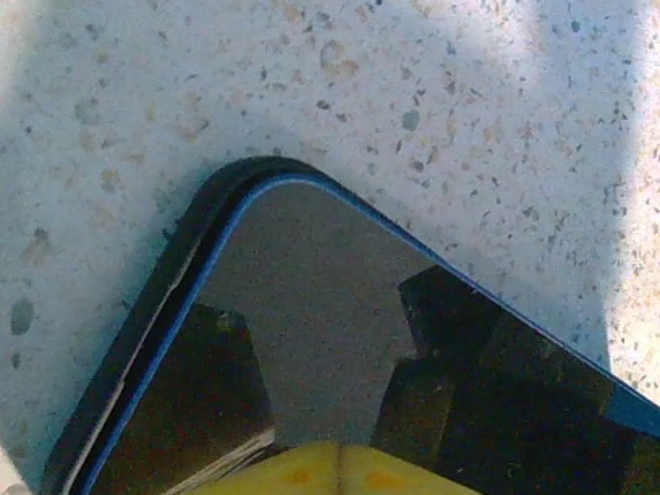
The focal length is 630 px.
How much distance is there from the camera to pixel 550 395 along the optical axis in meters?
0.148

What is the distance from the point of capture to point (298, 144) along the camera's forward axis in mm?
122

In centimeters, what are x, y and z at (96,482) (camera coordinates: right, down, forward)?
(-3.5, 3.6, 9.5)

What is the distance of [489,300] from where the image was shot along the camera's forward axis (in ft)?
0.438

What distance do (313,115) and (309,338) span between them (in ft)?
0.143

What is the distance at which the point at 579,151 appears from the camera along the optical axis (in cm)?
16.9

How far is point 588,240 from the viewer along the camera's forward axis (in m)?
0.172

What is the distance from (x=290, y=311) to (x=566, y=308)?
0.092 m

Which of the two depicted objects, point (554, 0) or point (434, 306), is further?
point (554, 0)

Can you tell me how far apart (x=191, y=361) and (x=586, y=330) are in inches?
4.66

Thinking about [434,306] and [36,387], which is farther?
[434,306]

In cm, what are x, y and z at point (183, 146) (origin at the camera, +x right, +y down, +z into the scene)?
(-2.5, -1.8, 11.0)

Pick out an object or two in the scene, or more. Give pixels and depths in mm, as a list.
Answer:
- black case (135, 334): 99 mm

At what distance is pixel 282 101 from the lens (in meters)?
0.120

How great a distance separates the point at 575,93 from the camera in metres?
0.166

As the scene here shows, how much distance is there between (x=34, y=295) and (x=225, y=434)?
1.49 inches

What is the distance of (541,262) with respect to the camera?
6.38 inches

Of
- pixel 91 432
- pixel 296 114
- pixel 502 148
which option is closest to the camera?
pixel 91 432
